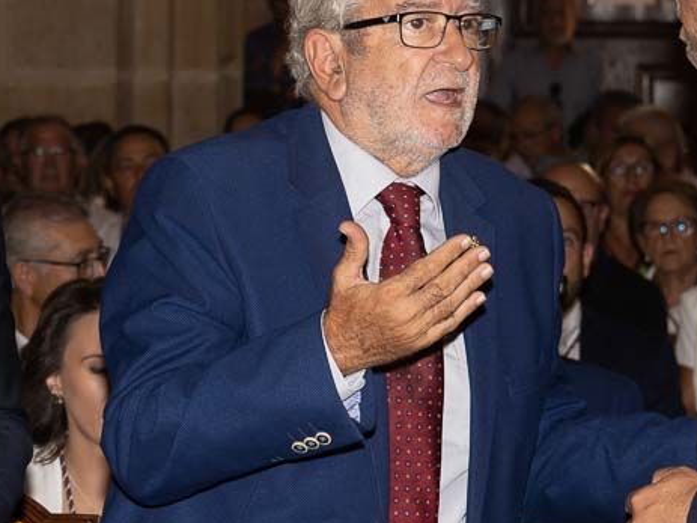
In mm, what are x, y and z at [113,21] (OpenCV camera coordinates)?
(-1069, -1090, 10098)

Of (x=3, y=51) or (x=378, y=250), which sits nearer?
(x=378, y=250)

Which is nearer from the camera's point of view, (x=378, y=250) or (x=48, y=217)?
(x=378, y=250)

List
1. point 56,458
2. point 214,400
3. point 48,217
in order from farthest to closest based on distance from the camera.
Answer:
point 48,217
point 56,458
point 214,400

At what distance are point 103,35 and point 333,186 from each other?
7156mm

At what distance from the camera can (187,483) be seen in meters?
2.89

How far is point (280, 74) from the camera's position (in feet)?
36.0

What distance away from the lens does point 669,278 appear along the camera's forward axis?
786 centimetres

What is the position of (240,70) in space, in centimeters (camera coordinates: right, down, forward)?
(-54, -95, 1105)

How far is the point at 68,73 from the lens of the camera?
10.1 metres

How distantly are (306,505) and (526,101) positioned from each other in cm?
760

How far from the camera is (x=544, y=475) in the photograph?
3.37 m

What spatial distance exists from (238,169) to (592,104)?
9.19 meters

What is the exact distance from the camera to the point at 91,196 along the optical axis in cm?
871

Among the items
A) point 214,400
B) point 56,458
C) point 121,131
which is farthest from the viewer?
point 121,131

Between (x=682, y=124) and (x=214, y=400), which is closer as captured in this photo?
(x=214, y=400)

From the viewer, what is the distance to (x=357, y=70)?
309cm

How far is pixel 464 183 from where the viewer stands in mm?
3290

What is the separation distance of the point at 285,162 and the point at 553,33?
9.35 meters

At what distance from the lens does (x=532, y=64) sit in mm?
12361

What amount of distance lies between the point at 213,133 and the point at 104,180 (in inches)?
74.1

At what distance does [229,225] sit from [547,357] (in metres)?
0.54

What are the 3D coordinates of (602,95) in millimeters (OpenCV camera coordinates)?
(1318, -859, 11630)
